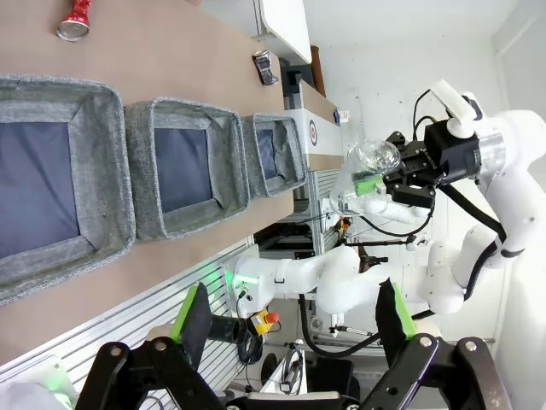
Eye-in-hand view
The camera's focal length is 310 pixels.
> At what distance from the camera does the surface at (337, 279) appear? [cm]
84.2cm
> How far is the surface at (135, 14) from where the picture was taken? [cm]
45.4cm
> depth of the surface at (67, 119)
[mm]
349mm
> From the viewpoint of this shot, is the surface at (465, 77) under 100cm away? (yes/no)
No
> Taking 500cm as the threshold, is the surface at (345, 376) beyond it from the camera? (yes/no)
No
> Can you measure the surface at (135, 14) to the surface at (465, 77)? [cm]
355.4cm
